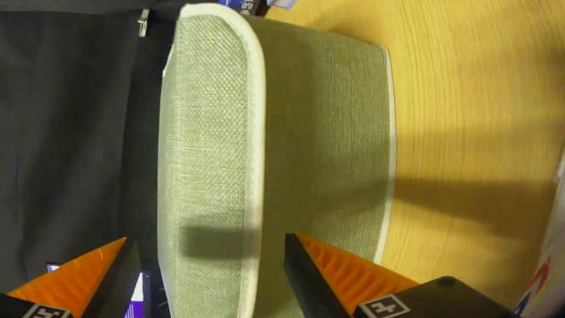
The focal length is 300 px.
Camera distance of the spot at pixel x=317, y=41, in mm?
~214 millimetres
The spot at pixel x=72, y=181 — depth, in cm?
~80.9 centimetres
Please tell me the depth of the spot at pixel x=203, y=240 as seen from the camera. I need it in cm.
~16.2 centimetres
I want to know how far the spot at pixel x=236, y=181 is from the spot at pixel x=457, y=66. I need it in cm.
~18.4 centimetres
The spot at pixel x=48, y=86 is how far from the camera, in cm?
~74.8 centimetres
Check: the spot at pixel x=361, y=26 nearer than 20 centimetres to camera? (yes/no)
No
